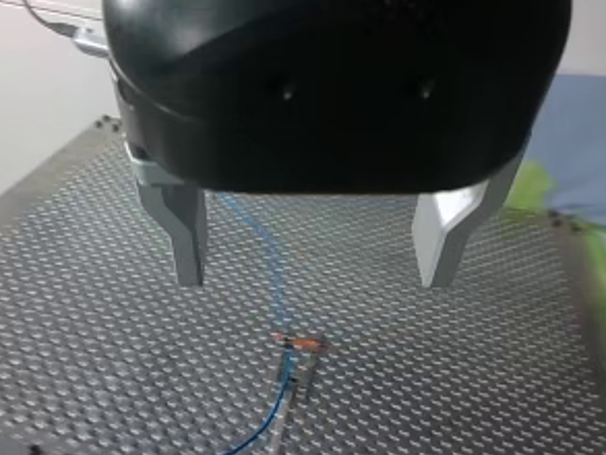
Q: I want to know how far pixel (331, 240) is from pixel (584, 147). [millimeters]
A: 504 mm
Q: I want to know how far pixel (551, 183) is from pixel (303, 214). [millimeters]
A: 440 mm
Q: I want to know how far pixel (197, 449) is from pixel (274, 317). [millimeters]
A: 200 mm
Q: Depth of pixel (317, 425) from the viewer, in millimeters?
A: 592 mm
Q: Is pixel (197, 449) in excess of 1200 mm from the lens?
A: no
